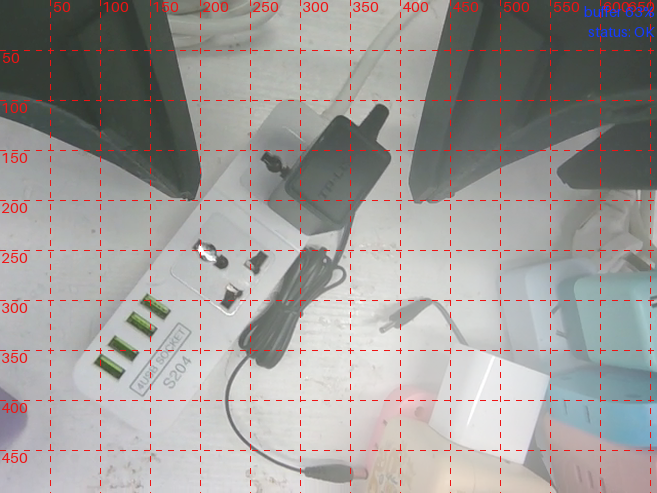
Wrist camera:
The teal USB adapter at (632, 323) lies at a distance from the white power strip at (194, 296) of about 18.6 cm.
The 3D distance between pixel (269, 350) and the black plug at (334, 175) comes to 9.9 cm.
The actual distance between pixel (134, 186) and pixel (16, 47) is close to 16.9 cm.
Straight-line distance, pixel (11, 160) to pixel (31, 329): 8.0 cm.
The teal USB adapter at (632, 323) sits 19.4 cm from the camera.
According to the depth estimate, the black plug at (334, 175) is 15.5 cm from the camera.
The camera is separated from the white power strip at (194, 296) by 19.0 cm.
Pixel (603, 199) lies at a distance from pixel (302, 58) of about 19.7 cm.
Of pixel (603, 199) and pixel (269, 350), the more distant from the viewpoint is pixel (603, 199).
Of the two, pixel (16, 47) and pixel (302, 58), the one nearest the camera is pixel (16, 47).
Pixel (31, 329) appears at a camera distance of 19.9 cm.
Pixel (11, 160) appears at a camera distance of 19.9 cm.
